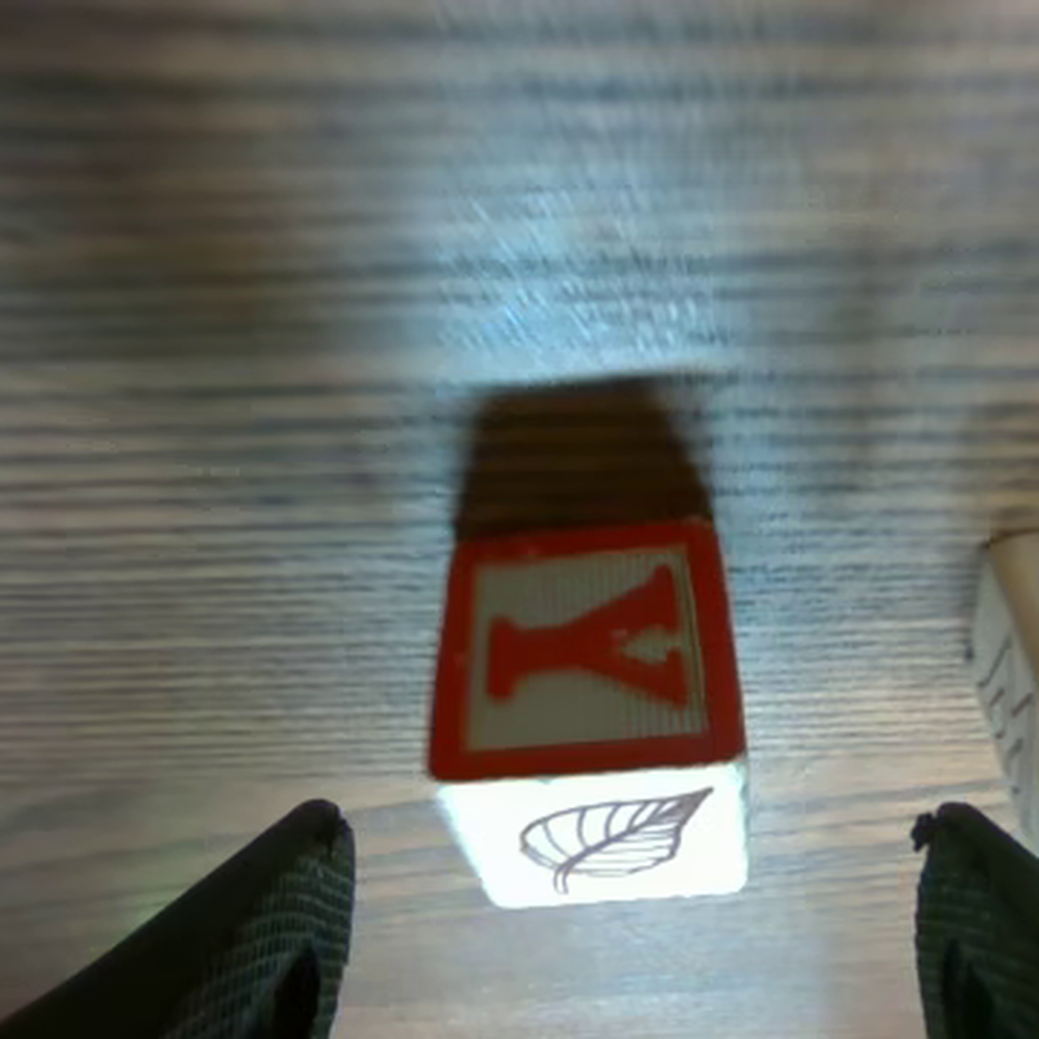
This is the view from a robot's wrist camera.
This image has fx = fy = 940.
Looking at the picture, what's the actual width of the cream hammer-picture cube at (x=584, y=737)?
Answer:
That'd be about 1.1 inches.
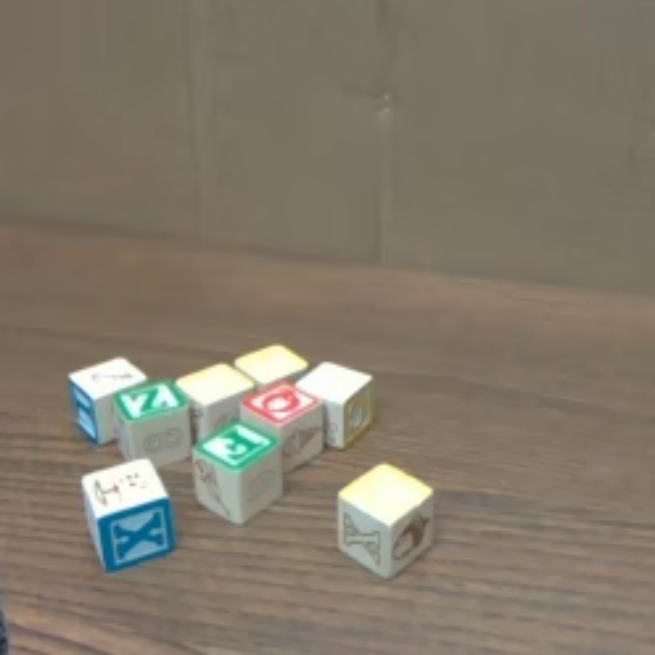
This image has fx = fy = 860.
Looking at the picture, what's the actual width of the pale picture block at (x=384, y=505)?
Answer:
That'd be about 1.6 inches.
